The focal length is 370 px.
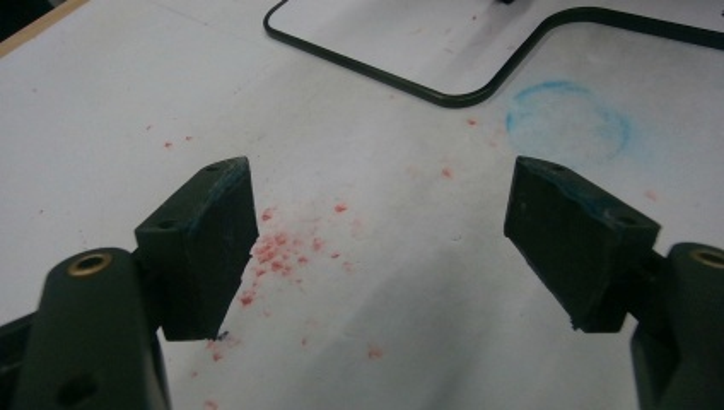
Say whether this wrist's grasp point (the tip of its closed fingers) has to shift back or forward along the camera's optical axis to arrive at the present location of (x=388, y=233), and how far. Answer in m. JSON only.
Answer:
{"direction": "forward", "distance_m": 0.035}

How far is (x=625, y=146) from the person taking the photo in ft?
0.462

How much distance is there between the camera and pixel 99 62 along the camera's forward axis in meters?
0.263

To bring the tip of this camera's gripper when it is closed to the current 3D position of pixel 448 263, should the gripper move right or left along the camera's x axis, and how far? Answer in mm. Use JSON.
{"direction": "right", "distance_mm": 26}

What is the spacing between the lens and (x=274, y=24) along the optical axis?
23.5 centimetres

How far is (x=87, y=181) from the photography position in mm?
196

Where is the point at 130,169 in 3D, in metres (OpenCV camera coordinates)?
(-0.122, -0.019, 0.194)

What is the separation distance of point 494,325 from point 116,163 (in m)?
0.202

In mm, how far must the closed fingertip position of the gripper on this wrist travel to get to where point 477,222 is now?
49

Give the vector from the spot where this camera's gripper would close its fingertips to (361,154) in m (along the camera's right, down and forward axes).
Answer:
(-0.005, -0.018, 0.058)

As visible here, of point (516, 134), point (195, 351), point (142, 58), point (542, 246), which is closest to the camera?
point (542, 246)

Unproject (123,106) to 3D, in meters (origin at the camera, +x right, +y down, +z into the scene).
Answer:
(-0.147, -0.061, 0.227)

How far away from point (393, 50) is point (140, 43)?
7.58 inches

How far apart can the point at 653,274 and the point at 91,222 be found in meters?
0.217

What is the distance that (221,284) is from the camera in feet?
0.289

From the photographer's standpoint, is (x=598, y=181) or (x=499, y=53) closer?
(x=598, y=181)

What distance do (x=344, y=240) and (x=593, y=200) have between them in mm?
89

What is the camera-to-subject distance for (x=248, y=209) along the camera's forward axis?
10.8cm

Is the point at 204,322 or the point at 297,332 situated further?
the point at 297,332

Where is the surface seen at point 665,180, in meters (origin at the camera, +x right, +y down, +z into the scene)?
(0.108, -0.009, 0.130)

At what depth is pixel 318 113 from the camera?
186 millimetres

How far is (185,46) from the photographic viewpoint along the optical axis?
24.9 centimetres

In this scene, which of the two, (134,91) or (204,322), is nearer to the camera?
(204,322)

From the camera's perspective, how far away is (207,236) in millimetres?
82

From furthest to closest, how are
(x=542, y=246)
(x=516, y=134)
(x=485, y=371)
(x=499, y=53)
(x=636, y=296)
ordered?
1. (x=499, y=53)
2. (x=516, y=134)
3. (x=485, y=371)
4. (x=542, y=246)
5. (x=636, y=296)

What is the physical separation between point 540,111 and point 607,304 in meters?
0.107

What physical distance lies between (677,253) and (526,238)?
0.106 ft
